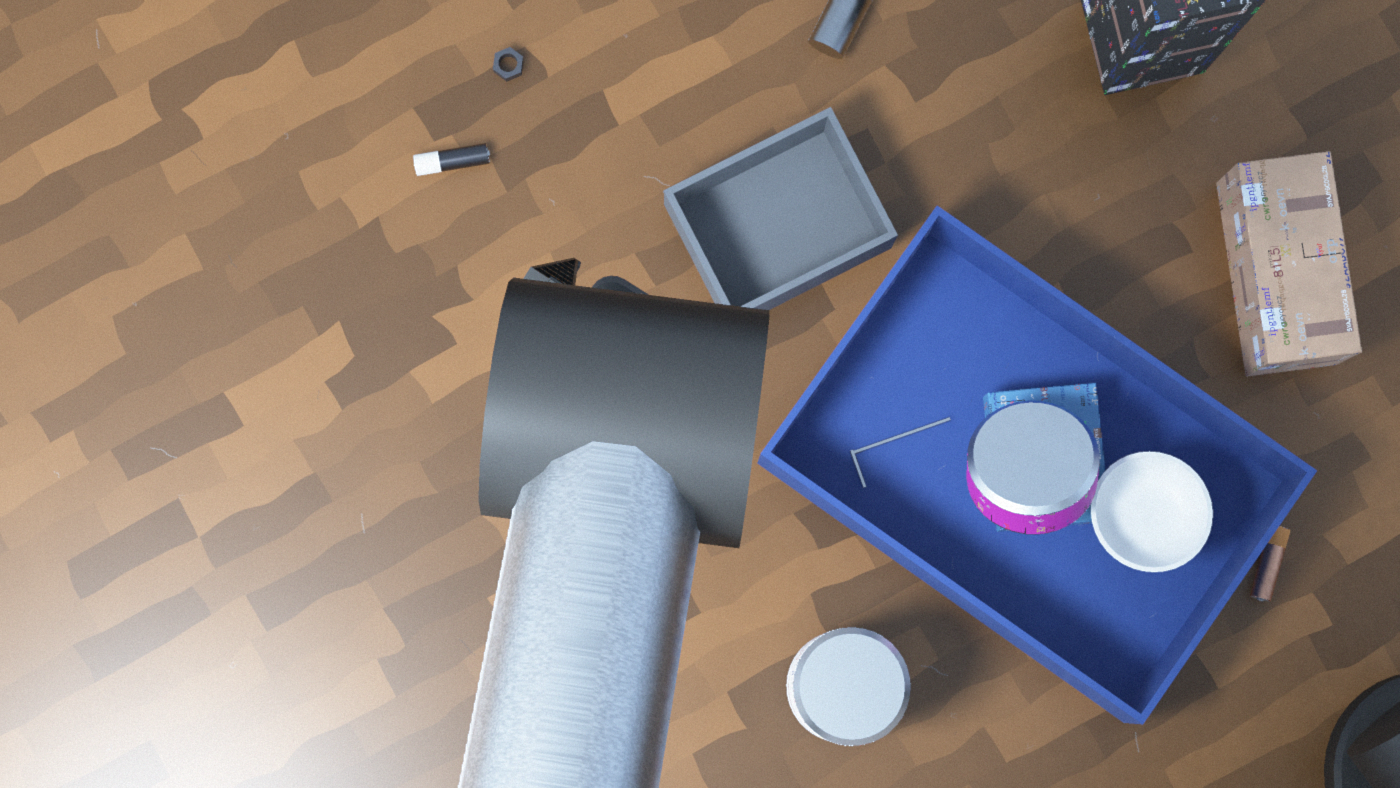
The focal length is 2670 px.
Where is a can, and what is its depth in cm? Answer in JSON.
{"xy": [1032, 467], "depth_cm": 171.4}
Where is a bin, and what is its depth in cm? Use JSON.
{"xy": [780, 216], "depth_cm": 181.4}
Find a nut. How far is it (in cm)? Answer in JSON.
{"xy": [503, 55], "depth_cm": 182.1}
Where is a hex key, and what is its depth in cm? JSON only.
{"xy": [889, 440], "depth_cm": 179.5}
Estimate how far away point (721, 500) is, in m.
1.16
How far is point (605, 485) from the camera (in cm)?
113.9
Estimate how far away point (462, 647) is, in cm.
178.4
